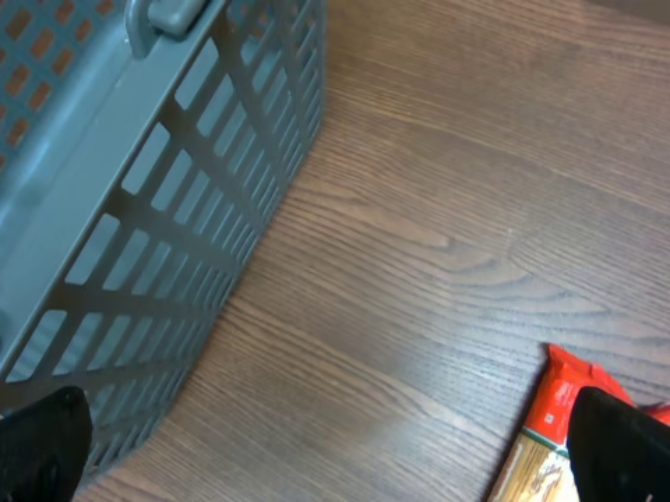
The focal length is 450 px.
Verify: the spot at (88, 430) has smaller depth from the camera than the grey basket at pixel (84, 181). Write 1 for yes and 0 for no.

1

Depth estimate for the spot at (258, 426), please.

Estimated at 36.0 centimetres.

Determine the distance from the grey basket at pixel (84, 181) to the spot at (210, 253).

Estimated: 13.6 centimetres.

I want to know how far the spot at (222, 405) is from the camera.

Roughly 36.6 centimetres.

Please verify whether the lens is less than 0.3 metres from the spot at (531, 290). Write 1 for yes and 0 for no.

0

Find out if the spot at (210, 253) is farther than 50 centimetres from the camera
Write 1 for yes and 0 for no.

0

